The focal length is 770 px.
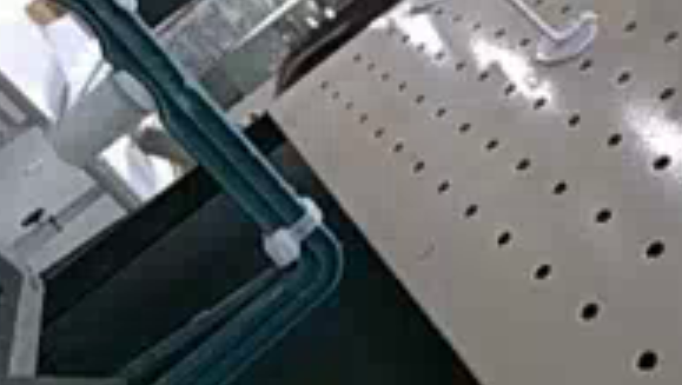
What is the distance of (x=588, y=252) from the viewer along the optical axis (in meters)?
0.254

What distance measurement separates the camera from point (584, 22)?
0.360 metres

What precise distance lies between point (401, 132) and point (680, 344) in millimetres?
220

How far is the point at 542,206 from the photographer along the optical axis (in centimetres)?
28.7

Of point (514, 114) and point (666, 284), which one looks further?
point (514, 114)

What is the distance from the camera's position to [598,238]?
25.5 cm

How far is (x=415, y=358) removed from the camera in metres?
0.321

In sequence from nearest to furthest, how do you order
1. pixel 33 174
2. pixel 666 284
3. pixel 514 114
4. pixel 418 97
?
pixel 666 284 → pixel 514 114 → pixel 418 97 → pixel 33 174

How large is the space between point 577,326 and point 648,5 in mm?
184

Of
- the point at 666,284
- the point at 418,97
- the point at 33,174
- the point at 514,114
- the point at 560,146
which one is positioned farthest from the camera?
the point at 33,174

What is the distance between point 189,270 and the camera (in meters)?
0.491

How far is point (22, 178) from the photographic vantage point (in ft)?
5.339

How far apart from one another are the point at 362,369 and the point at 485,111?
0.433 ft

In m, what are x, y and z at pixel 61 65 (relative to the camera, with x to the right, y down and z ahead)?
(-0.615, -0.291, 1.844)

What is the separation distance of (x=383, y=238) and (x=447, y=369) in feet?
0.221

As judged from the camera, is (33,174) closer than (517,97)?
No

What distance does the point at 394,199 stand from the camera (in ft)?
1.183

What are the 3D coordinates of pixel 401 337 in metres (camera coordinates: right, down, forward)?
(0.027, 0.062, 0.337)

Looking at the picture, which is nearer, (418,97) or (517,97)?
(517,97)

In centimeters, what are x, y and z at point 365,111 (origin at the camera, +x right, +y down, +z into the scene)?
(1.6, -4.8, 45.0)

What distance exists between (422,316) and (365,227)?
5.0cm

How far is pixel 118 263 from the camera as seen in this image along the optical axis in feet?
1.796

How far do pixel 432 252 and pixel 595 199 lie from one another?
0.071 metres
